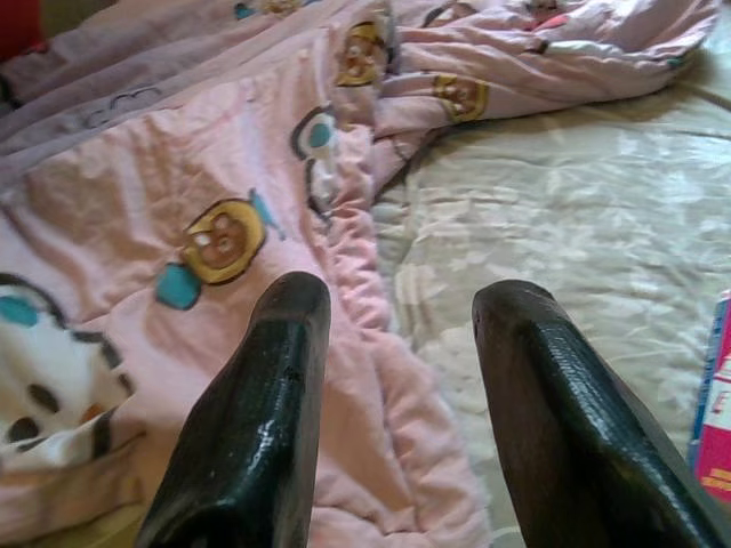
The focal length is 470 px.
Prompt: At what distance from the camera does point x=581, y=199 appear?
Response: It's 49.0 cm away.

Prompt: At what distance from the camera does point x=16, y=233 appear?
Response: It's 36.9 cm away.

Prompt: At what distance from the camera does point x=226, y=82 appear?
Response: It's 47.9 cm away.

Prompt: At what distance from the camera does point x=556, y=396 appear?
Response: It's 6.2 cm away.

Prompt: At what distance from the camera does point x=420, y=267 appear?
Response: It's 43.1 cm away.

